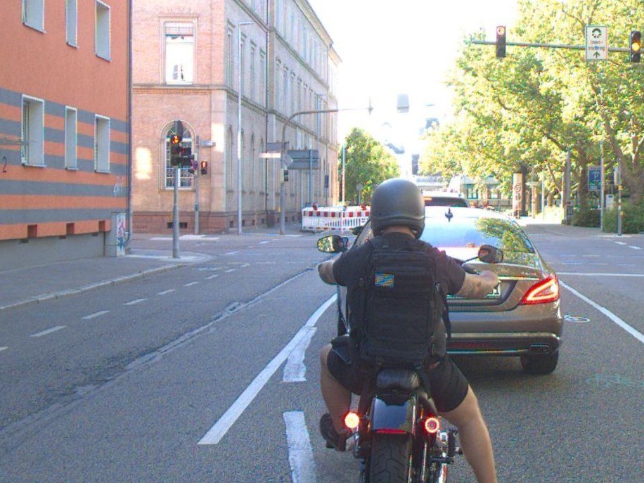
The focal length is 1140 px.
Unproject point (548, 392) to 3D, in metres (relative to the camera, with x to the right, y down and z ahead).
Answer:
(1.82, 1.17, 9.08)

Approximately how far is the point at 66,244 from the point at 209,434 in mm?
20399

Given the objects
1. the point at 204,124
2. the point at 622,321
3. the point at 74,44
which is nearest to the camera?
the point at 622,321

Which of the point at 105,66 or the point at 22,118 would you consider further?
the point at 105,66

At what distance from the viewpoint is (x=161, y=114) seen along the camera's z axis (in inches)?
1933

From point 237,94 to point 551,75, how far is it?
1811 centimetres

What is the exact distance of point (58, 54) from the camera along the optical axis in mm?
26057

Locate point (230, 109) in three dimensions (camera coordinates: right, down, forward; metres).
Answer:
(-3.97, -5.49, 50.18)

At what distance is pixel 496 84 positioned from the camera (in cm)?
7435

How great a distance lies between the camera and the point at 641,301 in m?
17.4

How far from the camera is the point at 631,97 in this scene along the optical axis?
173 ft

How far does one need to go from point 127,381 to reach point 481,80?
67298 mm

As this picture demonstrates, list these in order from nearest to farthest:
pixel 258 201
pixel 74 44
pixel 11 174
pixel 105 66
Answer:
pixel 11 174, pixel 74 44, pixel 105 66, pixel 258 201

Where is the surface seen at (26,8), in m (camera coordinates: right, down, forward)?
(-6.28, -4.77, 25.06)

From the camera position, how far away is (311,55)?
7976 centimetres

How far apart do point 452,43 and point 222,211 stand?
100 feet

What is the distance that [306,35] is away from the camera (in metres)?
76.6

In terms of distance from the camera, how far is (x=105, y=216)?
29724 millimetres

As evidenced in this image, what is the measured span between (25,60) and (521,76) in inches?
1916

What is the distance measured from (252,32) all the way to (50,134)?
104ft

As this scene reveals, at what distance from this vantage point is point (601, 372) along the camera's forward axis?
9893mm

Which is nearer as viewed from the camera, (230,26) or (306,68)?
(230,26)

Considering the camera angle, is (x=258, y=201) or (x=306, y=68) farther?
(x=306, y=68)
